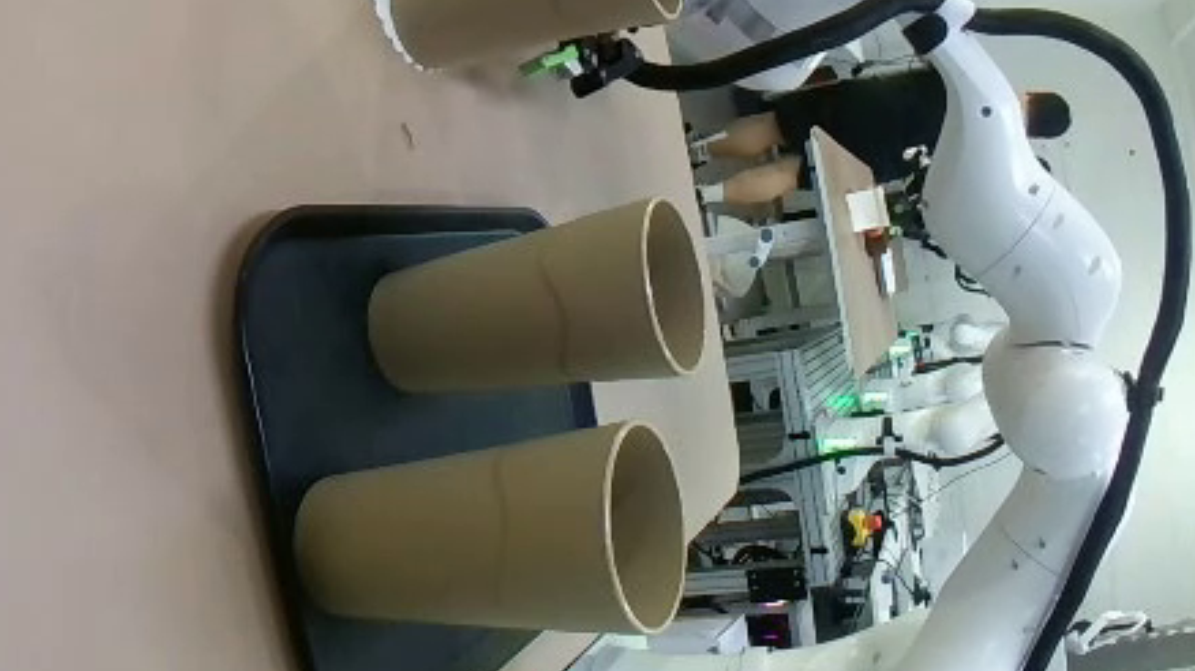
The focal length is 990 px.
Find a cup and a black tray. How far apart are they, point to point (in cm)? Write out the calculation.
Cup: pixel (555, 530), depth ≈ 36.2 cm
Black tray: pixel (326, 415), depth ≈ 45.8 cm
Offset across the image ≈ 12.0 cm
Depth offset = 45.8 - 36.2 = 9.6 cm
Straight-line distance = √(offset across the image² + depth offset²) = √(12.0² + 9.6²) = 15.4 cm
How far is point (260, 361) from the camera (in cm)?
41.8
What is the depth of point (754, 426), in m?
3.219
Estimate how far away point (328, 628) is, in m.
0.436
